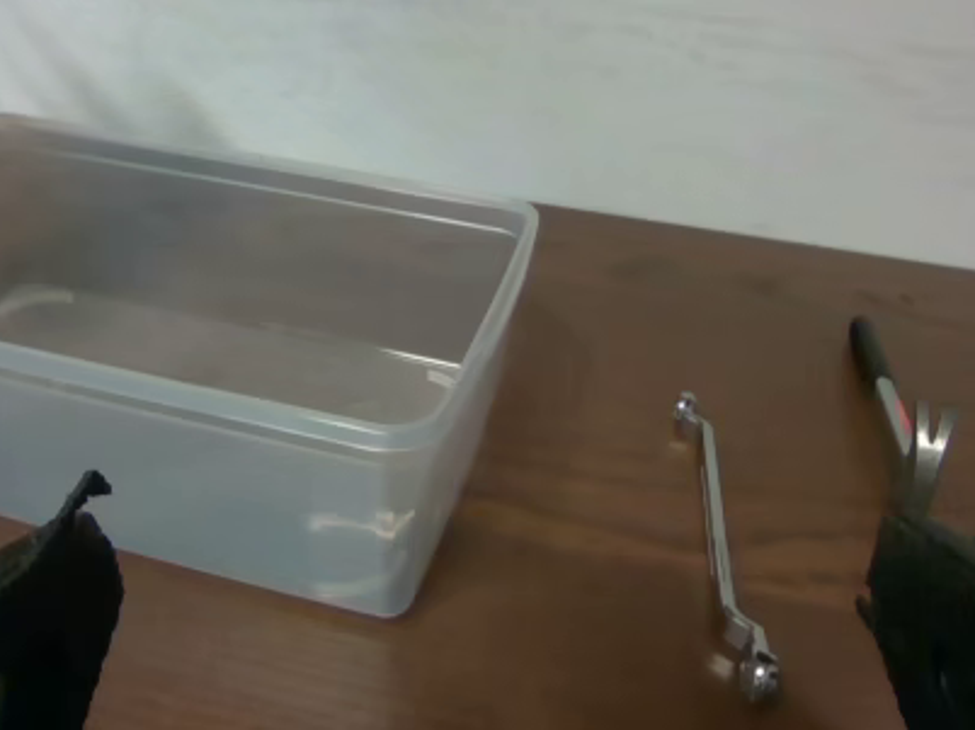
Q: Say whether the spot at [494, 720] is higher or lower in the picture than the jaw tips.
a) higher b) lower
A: b
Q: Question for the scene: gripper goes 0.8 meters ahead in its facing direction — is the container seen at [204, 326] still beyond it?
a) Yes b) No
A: b
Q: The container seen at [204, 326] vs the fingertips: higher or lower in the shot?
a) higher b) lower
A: a
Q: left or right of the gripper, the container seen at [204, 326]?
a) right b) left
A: b
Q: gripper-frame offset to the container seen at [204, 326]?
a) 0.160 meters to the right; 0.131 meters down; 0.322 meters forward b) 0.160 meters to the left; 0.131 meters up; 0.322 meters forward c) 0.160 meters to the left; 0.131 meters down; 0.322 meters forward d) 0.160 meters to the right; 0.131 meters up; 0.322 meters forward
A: c
